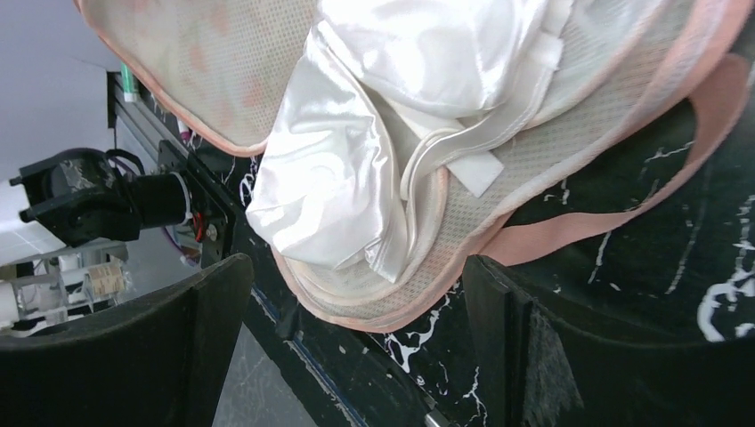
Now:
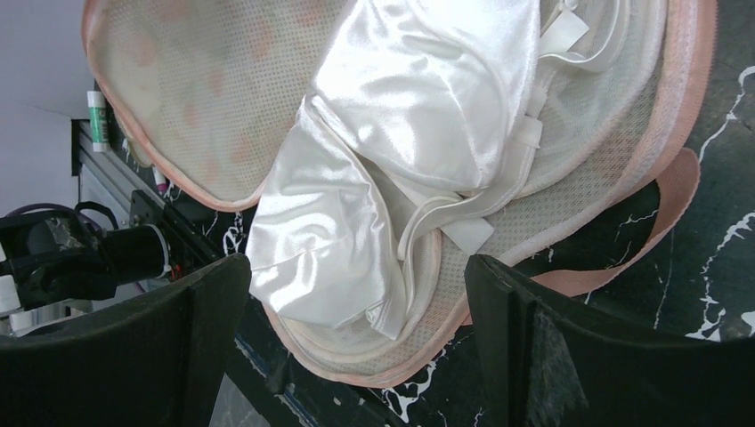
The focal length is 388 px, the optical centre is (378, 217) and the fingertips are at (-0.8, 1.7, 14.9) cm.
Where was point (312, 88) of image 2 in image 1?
[318, 14]
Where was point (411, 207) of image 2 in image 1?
[416, 141]
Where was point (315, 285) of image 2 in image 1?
[319, 227]
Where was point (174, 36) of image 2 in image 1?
out of view
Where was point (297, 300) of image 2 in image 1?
[301, 240]
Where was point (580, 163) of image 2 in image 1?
[602, 82]
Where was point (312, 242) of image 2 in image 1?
[318, 183]
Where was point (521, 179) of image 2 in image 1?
[533, 104]
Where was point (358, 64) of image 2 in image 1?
out of view
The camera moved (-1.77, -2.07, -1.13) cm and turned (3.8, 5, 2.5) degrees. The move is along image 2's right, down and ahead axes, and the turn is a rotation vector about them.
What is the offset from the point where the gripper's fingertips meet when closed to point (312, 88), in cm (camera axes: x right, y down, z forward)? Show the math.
In image 1: (318, 14)
Lens distortion: small
Corrected for the turn = (318, 14) rotated by (-3.8, -5, -2.5) degrees = (277, 46)
Parallax in y = 46 - 88 = -42 px
Pixels from centre = 46 - 217 = -171 px
Depth = (focal length * move down - pixels from centre * move ahead) / parallax = (388 * (-2.07) - (-171) * (-1.13)) / (-42) = (-803.16 - 193.23) / (-42) = -996.39 / (-42) = 23.7 cm
Right of the camera = (x - centre x) * depth / focal length = (312 - 378) * 23.7 / 388 = -4.0 cm
Down from the camera = (y - centre y) * depth / focal length = (88 - 217) * 23.7 / 388 = -7.9 cm
Offset = (right, down, depth) - fingertips = (-4.0, -7.9, 23.7) - (-0.8, 1.7, 14.9) = (-3.2, -9.6, 8.8) cm
Would the fingertips close on that exact spot? no
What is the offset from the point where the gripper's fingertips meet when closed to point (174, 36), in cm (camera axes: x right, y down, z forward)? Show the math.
In image 1: out of view, so can't triangulate
Depth ≈ 29.7 cm
Right of the camera ≈ -15.9 cm
Down from the camera ≈ -14.1 cm
Offset = (right, down, depth) - fingertips = (-15.9, -14.1, 29.7) - (-0.8, 1.7, 14.9) = (-15.1, -15.8, 14.8) cm
Would the fingertips close on that exact spot? no
